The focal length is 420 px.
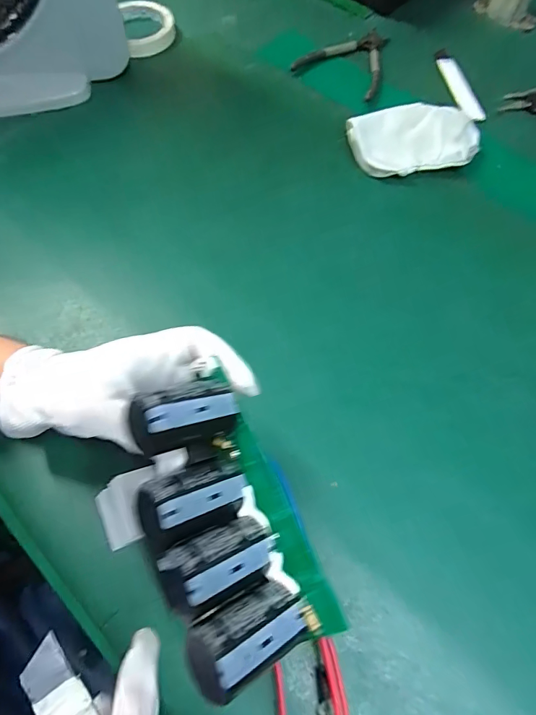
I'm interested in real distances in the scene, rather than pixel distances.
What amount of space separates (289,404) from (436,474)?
0.125 m

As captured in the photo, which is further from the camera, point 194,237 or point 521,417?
point 194,237

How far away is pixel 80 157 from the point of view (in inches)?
18.39

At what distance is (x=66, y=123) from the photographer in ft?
1.581

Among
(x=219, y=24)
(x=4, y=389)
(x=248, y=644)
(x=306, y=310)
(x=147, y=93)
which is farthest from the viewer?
(x=219, y=24)

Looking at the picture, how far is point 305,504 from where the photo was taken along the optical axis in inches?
12.45

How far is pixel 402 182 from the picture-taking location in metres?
0.445

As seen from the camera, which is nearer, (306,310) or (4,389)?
(4,389)

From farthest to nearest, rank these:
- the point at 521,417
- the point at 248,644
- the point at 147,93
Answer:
the point at 147,93
the point at 521,417
the point at 248,644

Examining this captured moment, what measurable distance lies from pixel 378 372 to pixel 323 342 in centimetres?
5.5

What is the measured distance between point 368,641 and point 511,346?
0.257m

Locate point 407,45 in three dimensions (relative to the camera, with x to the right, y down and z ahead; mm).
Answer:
(183, -410, 558)

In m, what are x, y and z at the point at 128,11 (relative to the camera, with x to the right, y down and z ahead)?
(-0.179, -0.446, 0.547)

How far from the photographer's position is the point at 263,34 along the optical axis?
553 mm

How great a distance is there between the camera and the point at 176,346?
259 mm

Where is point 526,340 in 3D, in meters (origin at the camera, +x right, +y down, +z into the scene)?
(0.223, -0.015, 0.367)

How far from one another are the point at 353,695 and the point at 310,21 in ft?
2.377

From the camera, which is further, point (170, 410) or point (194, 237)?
point (194, 237)

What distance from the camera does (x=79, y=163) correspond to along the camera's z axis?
1.521 feet

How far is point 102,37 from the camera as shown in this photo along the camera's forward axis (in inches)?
19.71

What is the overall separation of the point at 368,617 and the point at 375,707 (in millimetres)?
47

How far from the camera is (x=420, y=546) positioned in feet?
0.995

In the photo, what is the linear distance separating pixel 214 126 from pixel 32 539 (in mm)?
452
